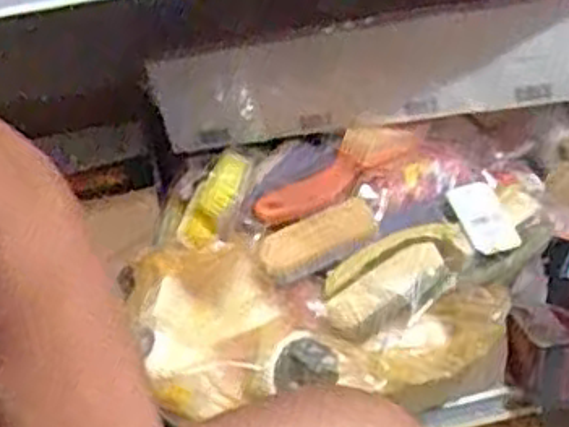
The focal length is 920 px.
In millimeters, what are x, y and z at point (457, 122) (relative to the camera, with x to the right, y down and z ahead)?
(169, -89, 905)

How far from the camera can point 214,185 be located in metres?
0.813

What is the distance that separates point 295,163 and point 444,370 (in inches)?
9.02

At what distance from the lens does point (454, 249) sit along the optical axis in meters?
0.780

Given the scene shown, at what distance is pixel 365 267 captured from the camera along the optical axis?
0.775 metres

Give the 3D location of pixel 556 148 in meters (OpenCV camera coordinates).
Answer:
(0.270, -0.065, 0.927)

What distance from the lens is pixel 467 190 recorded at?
2.661ft

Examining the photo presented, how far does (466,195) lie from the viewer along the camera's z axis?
31.72 inches

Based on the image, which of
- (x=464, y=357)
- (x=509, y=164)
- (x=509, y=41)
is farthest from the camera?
(x=509, y=164)

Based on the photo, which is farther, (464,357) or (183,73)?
(183,73)

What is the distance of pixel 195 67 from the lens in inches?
34.73

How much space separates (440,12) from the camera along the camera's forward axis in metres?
0.810

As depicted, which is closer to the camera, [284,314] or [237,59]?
[284,314]

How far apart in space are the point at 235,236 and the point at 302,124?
5.46 inches

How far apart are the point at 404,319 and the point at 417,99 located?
0.738ft

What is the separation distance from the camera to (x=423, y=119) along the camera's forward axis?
0.869m

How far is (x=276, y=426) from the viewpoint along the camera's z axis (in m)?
0.535

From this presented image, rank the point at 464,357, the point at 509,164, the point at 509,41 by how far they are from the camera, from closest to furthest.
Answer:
the point at 464,357
the point at 509,41
the point at 509,164

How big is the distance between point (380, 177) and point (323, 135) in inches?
2.64

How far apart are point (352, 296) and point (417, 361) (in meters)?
0.070

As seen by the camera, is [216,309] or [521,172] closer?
[216,309]

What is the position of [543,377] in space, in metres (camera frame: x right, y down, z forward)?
(0.218, 0.136, 0.810)

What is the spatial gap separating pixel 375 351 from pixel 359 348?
1.5 cm
